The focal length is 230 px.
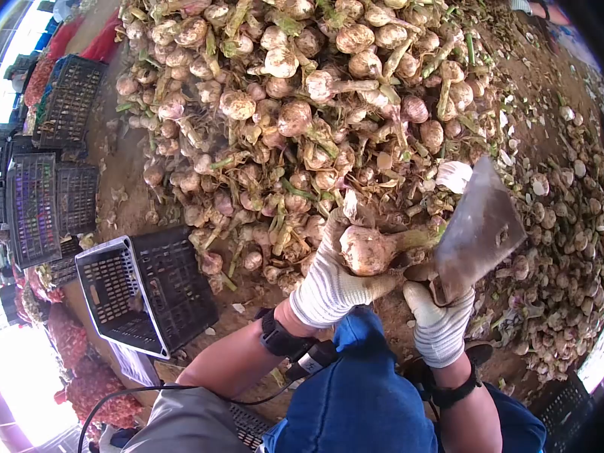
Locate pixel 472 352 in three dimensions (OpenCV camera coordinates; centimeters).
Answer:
(47.3, 33.1, 43.1)

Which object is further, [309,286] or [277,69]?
[277,69]

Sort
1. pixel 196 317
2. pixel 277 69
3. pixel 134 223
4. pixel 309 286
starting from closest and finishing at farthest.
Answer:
pixel 309 286, pixel 277 69, pixel 196 317, pixel 134 223

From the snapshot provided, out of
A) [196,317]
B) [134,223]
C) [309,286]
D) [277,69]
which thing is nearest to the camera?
[309,286]

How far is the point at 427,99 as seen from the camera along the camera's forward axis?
1.134 feet

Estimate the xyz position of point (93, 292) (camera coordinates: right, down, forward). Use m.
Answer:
(-0.666, 0.207, 0.495)

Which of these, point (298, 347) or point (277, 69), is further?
point (277, 69)

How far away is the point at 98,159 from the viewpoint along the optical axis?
65.8 cm

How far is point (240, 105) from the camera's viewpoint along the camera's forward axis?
12.53 inches

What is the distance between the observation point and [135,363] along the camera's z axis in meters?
0.50

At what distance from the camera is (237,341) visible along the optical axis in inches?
10.20

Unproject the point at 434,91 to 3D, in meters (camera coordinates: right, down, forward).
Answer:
(0.266, -0.266, 0.344)

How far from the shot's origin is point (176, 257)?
0.51 m

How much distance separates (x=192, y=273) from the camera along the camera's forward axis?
0.56 metres

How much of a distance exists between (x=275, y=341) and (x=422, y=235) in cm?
19.4

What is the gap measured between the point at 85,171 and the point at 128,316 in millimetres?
596

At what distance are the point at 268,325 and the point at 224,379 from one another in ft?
0.33

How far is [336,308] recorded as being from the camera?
0.664 feet

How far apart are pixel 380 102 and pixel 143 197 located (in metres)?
0.73

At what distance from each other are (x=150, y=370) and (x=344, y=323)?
1.945ft

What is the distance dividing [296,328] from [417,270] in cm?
14.5

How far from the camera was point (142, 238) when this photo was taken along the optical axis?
0.41m
